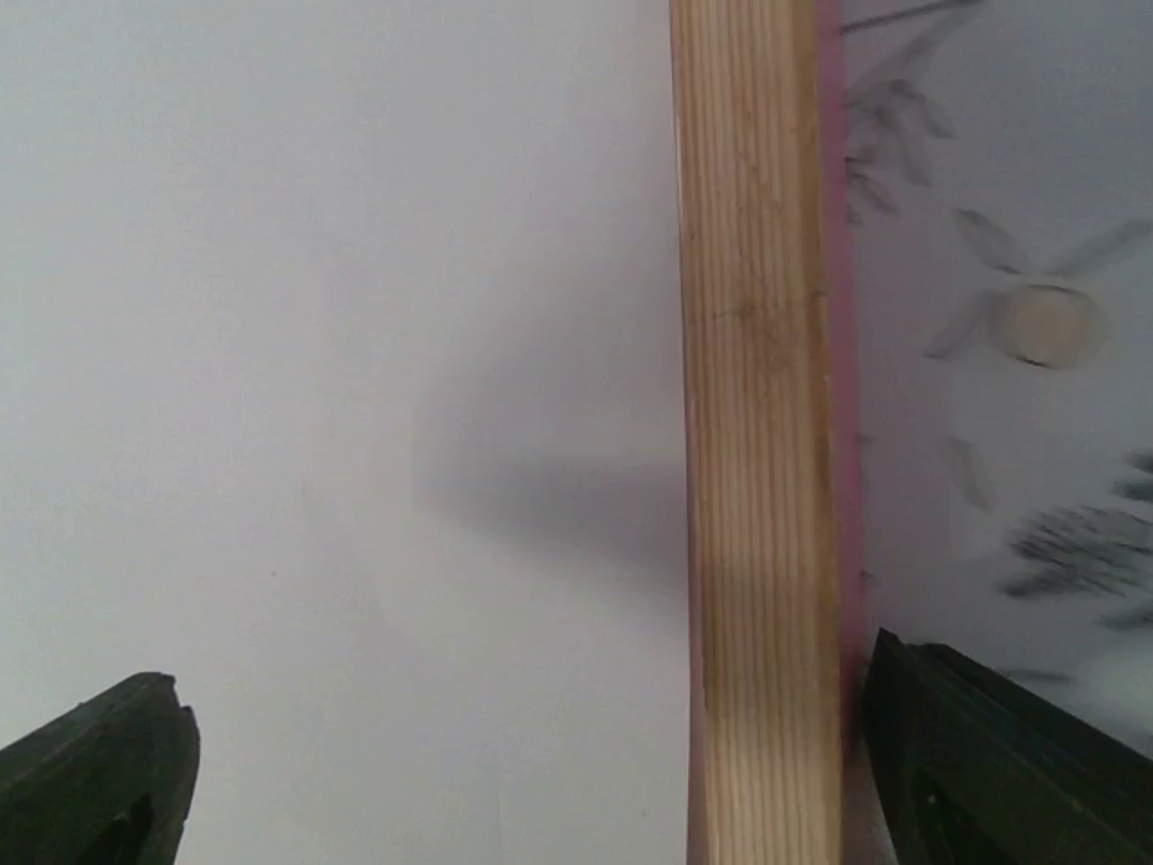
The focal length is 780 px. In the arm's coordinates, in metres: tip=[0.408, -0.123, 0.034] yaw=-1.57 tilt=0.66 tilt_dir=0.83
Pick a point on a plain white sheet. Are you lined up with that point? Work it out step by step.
Plain white sheet: pixel (233, 253)
Going straight down, the gripper lands at: (615, 661)
Offset right in the picture ≈ -0.083 m
Offset up in the picture ≈ 0.072 m
Picture right, in the arm's axes = (cos(yaw), sin(yaw)) = (cos(-1.57), sin(-1.57)) = (0.001, -1.000)
Picture up, in the arm's axes = (-sin(yaw), cos(yaw)) = (1.000, 0.001)
Move = offset right × picture right + offset up × picture up = -0.083 × (0.001, -1.000) + 0.072 × (1.000, 0.001) = (0.072, 0.083) m
Goal = tip + move = (0.408, -0.123) + (0.072, 0.083) = (0.480, -0.040) m
Length of the move = √(0.072² + 0.083²) = 0.110 m
Lined up (within 0.02 m)? 0.110 ≥ 0.02, so no
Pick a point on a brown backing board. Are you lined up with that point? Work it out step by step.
Brown backing board: pixel (743, 40)
Going straight down, the gripper lands at: (615, 661)
Offset right in the picture ≈ 0.023 m
Offset up in the picture ≈ 0.082 m
Picture right, in the arm's axes = (cos(yaw), sin(yaw)) = (cos(-1.57), sin(-1.57)) = (0.001, -1.000)
Picture up, in the arm's axes = (-sin(yaw), cos(yaw)) = (1.000, 0.001)
Move = offset right × picture right + offset up × picture up = 0.023 × (0.001, -1.000) + 0.082 × (1.000, 0.001) = (0.082, -0.023) m
Goal = tip + move = (0.408, -0.123) + (0.082, -0.023) = (0.490, -0.146) m
Length of the move = √(0.082² + (-0.023)²) = 0.085 m
Lined up (within 0.02 m)? 0.085 ≥ 0.02, so no
